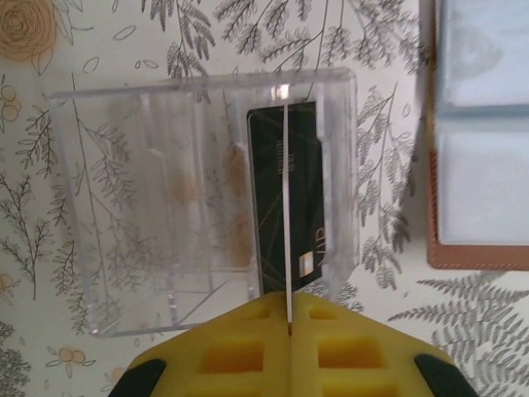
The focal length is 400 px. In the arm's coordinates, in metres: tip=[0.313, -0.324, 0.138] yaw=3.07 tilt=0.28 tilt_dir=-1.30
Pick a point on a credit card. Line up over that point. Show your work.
Credit card: at (306, 196)
Where the gripper would land: (306, 210)
Offset right in the picture ≈ 0.000 m
Offset up in the picture ≈ 0.006 m
Picture right, in the arm's axes = (cos(yaw), sin(yaw)) = (cos(3.07), sin(3.07)) = (-0.997, 0.072)
Picture up, in the arm's axes = (-sin(yaw), cos(yaw)) = (-0.072, -0.997)
Move = offset right · picture right + offset up · picture up = 0.000 · (-0.997, 0.072) + 0.006 · (-0.072, -0.997) = (0.000, -0.006) m
Target = tip + move = (0.313, -0.324) + (0.000, -0.006) = (0.313, -0.330) m
Distance to move = √(0.000² + (-0.006)²) = 0.006 m
Lined up before the move (within 0.02 m)? 0.006 < 0.02, so yes
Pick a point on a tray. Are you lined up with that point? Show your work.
Tray: at (126, 217)
Where the gripper would land: (306, 210)
Offset right in the picture ≈ -0.103 m
Offset up in the picture ≈ -0.016 m
Picture right, in the arm's axes = (cos(yaw), sin(yaw)) = (cos(3.07), sin(3.07)) = (-0.997, 0.072)
Picture up, in the arm's axes = (-sin(yaw), cos(yaw)) = (-0.072, -0.997)
Move = offset right · picture right + offset up · picture up = -0.103 · (-0.997, 0.072) + (-0.016) · (-0.072, -0.997) = (0.104, 0.009) m
Target = tip + move = (0.313, -0.324) + (0.104, 0.009) = (0.417, -0.315) m
Distance to move = √(0.104² + 0.009²) = 0.104 m
Lined up (within 0.02 m)? 0.104 ≥ 0.02, so no
